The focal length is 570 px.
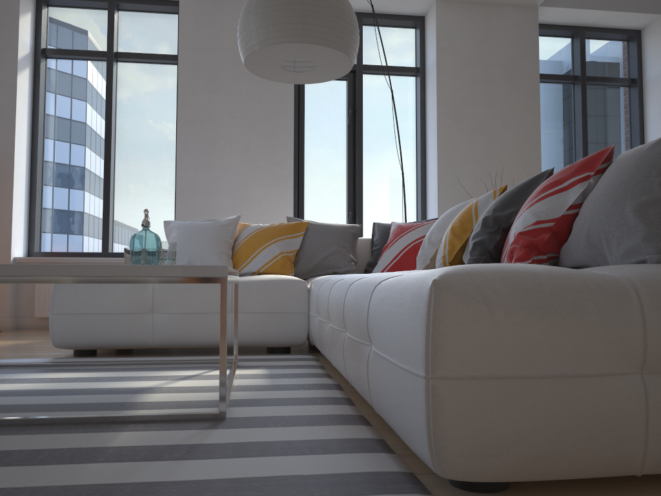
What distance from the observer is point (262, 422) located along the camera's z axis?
5.19 ft

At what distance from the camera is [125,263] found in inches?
87.6

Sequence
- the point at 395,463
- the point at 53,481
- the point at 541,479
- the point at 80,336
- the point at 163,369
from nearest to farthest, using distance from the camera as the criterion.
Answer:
the point at 541,479 → the point at 53,481 → the point at 395,463 → the point at 163,369 → the point at 80,336

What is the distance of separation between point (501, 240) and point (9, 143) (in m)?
4.23

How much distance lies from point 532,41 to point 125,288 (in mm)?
4368

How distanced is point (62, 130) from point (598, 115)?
17.3ft

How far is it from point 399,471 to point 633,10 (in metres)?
5.86

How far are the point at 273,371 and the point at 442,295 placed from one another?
5.25 feet

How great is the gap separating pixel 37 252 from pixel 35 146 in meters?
0.94

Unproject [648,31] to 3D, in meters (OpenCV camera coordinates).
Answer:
(3.22, -2.19, 5.80)

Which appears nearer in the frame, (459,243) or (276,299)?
(459,243)

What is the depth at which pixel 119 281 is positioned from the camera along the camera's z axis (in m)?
1.59

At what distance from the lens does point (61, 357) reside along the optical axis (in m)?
3.01

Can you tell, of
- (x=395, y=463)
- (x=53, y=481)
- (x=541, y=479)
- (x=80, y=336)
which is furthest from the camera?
(x=80, y=336)

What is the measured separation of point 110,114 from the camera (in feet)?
17.0

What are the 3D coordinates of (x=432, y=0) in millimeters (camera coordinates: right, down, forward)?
(946, -2289, 5293)

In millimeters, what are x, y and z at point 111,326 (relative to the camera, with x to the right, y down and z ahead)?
(-1136, 408, 2976)

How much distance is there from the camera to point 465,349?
99cm

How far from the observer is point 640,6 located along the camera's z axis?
18.2 ft

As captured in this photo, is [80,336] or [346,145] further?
[346,145]

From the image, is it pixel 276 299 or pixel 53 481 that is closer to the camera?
pixel 53 481

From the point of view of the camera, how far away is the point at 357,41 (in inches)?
108

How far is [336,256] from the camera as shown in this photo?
3.81 meters
